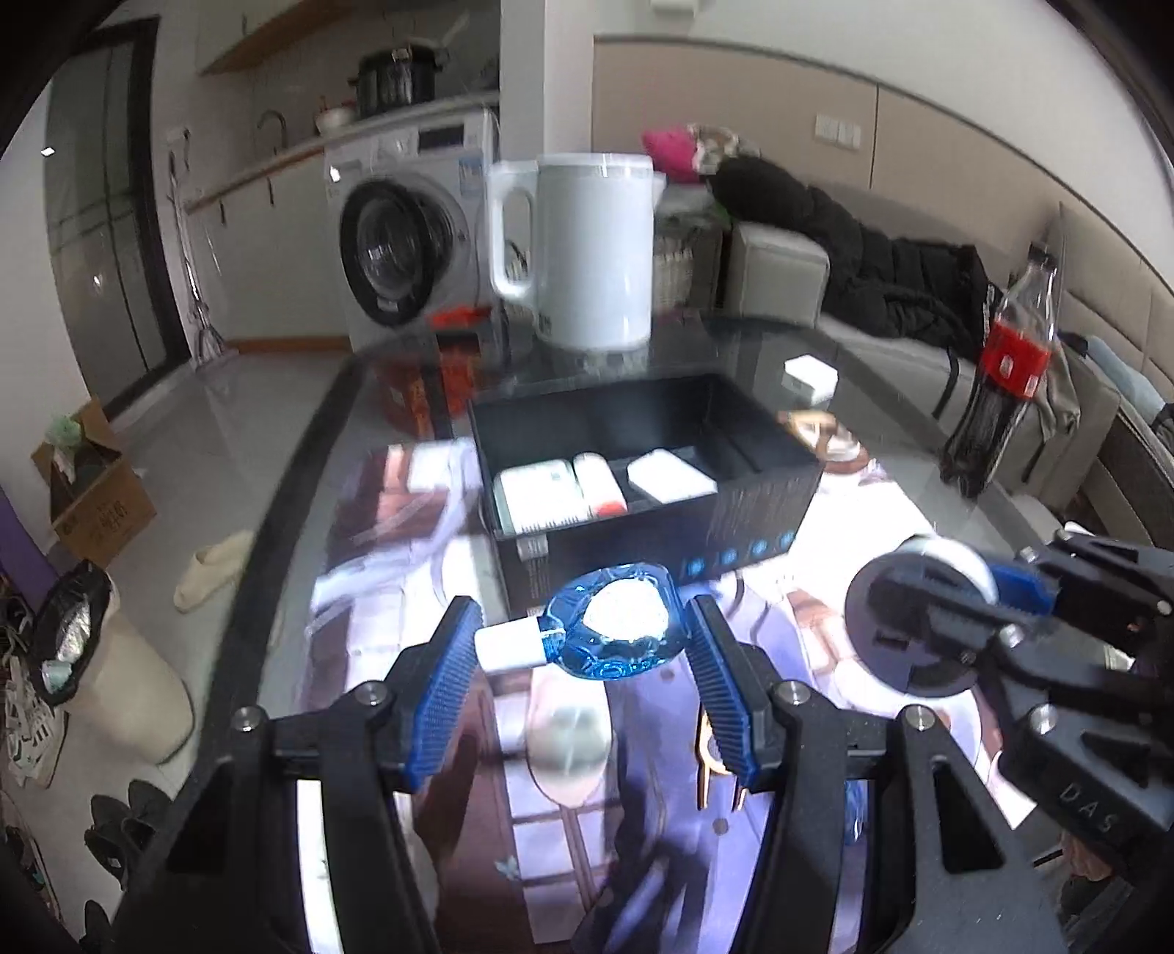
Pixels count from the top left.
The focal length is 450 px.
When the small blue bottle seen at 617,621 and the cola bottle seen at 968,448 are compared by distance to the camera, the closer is the small blue bottle.
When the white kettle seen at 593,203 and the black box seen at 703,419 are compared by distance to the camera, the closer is the black box.
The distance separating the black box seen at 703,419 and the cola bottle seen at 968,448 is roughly 0.261 m.
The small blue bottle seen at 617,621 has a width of 0.026 m.
